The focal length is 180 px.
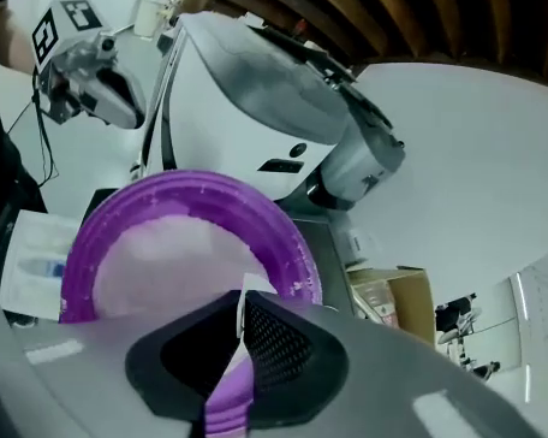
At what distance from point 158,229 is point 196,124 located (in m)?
0.315

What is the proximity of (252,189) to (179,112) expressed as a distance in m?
0.378

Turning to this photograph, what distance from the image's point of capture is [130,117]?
0.497ft

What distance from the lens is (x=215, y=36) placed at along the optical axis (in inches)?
10.33

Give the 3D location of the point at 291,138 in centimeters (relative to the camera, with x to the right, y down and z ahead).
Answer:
(4.4, -18.4, 39.9)

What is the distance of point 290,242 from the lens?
0.520ft

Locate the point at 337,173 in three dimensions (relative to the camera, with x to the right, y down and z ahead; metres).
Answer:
(0.315, -0.218, 0.870)

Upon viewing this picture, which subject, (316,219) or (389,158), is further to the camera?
(389,158)

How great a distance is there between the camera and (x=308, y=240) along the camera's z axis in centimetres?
42.1

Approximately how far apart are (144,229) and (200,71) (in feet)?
1.136

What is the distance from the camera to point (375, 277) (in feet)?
2.202

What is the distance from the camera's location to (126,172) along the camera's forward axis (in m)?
1.006

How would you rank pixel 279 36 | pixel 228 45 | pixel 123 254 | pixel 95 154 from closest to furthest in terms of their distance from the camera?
pixel 123 254 < pixel 228 45 < pixel 279 36 < pixel 95 154

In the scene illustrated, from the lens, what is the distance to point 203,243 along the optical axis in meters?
0.151

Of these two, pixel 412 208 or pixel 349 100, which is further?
pixel 412 208

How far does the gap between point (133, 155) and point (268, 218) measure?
1.482m

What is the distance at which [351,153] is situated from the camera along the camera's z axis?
31.08 inches
